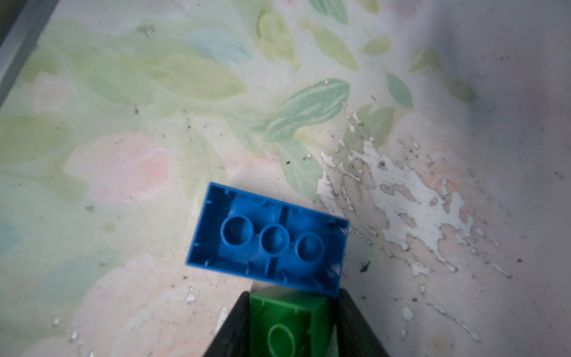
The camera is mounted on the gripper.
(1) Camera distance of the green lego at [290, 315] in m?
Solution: 0.079
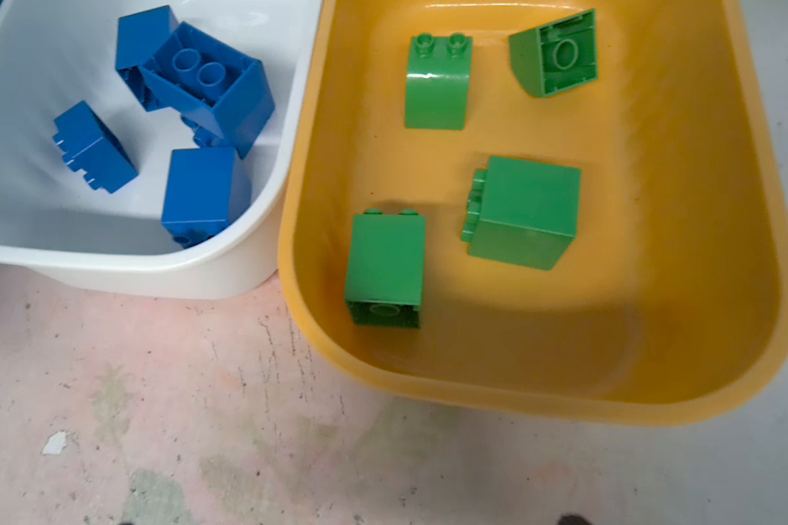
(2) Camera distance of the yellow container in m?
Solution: 0.194
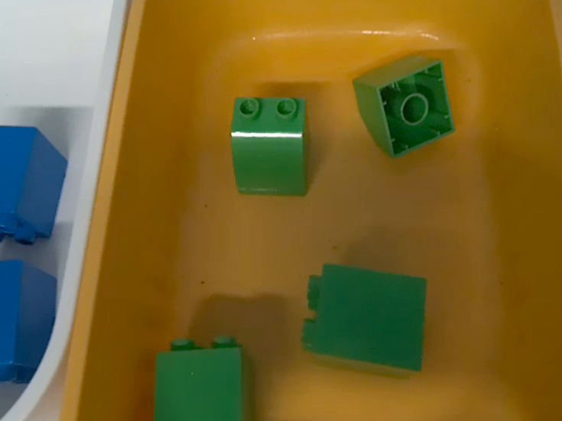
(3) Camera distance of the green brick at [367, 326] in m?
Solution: 0.186
